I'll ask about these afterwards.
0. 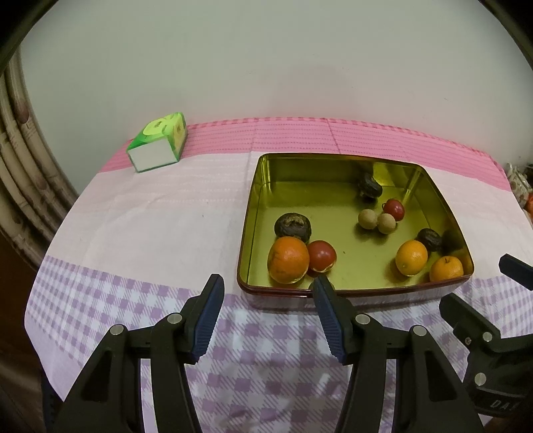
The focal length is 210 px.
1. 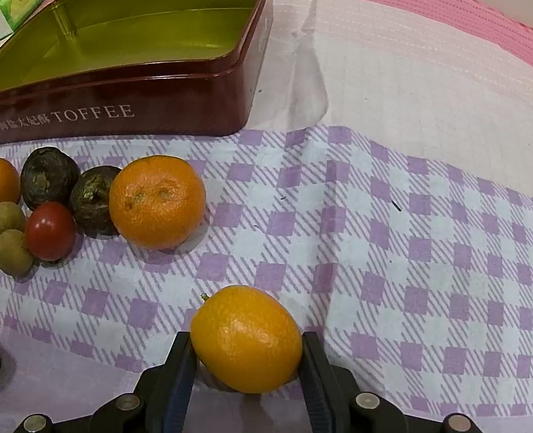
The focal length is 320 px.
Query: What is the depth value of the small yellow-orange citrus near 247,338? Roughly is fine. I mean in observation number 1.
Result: The camera is 95 mm from the small yellow-orange citrus near 247,338.
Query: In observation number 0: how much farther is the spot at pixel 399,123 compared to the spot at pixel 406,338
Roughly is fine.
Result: 331 mm, approximately.
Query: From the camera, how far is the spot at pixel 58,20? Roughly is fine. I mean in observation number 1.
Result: 251 mm, roughly.
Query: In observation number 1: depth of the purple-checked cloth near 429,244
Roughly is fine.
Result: Estimated at 151 mm.
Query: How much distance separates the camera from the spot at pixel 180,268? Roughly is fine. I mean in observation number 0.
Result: About 210 mm from the camera.
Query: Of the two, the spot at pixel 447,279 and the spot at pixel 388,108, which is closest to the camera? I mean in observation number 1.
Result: Pretty sure it's the spot at pixel 447,279.
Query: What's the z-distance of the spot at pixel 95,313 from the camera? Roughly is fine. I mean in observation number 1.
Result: 130 mm.
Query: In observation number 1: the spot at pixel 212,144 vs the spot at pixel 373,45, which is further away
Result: Farther: the spot at pixel 373,45
